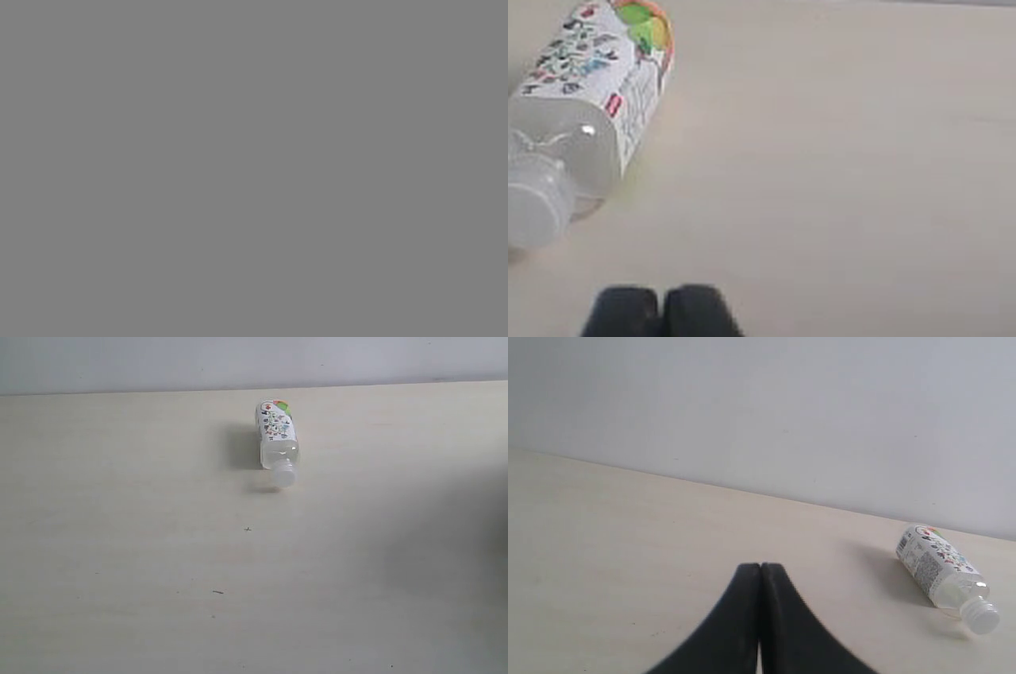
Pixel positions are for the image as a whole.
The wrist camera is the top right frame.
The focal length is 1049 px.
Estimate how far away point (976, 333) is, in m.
0.436
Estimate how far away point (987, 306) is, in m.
0.449
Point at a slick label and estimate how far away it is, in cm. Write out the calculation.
Location: (598, 62)
Opposite edges: (560, 29), (658, 101)
Apparent span = √((658 - 560)² + (101 - 29)²) = 122 px
Actual span ≈ 6.6 cm
Depth = focal length × actual span / apparent span = 1049 × 6.6 / 122 = 56.7 cm
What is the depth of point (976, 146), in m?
0.551
